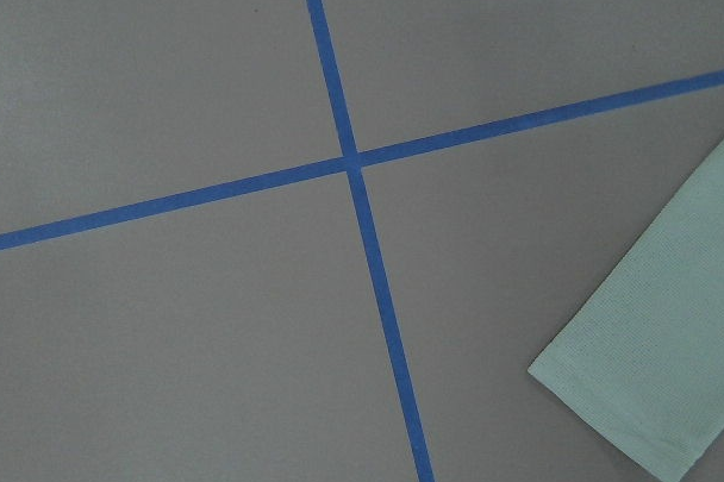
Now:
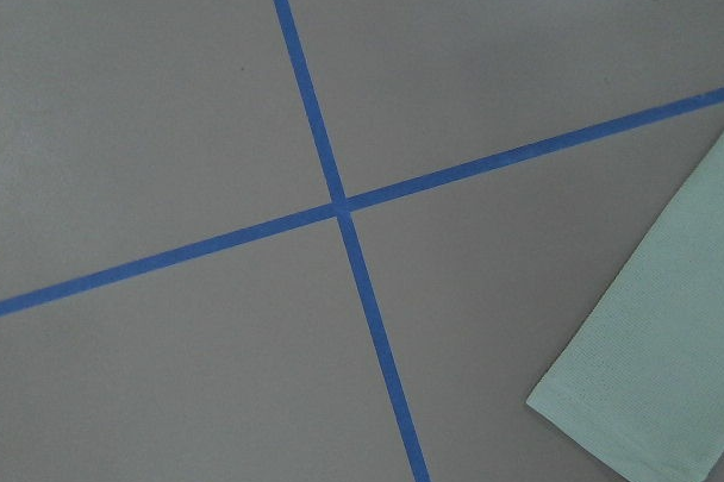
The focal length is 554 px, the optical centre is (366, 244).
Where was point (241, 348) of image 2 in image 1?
[241, 300]
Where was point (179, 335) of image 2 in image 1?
[177, 283]
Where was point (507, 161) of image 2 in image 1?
[527, 124]
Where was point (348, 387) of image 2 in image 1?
[348, 346]
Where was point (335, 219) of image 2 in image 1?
[344, 174]
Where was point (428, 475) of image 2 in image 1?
[424, 438]
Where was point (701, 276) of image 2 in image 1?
[715, 254]
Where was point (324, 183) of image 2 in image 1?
[335, 136]
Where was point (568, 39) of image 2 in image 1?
[599, 0]
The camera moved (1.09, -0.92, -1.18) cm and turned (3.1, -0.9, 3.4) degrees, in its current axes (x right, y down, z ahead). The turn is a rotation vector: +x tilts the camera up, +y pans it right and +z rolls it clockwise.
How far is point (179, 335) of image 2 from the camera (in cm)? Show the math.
Same point in image 1: (177, 283)
Lens distortion: small
With the camera's turn undone = (177, 283) rotated by (-3.1, 0.9, -3.4) degrees = (189, 324)
Shift in y = 324 − 335 = -11 px
Pixels from centre = 324 − 244 = 80 px
Depth = (focal length × move down − pixels from centre × move ahead) ÷ shift = (554 × (-0.92) − 80 × (-1.18)) ÷ (-11) = (-509.68 − (-94.4)) ÷ (-11) = -415.28 ÷ (-11) = 37.8 cm
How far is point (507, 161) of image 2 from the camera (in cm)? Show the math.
Same point in image 1: (527, 124)
Lens distortion: small
With the camera's turn undone = (527, 124) rotated by (-3.1, 0.9, -3.4) degrees = (528, 145)
Shift in x = 528 − 507 = 21 px
Pixels from centre = 528 − 366 = 162 px
Depth = (focal length × move right − pixels from centre × move ahead) ÷ shift = (554 × 1.09 − 162 × (-1.18)) ÷ 21 = (603.86 − (-191.16)) ÷ 21 = 795.02 ÷ 21 = 37.9 cm
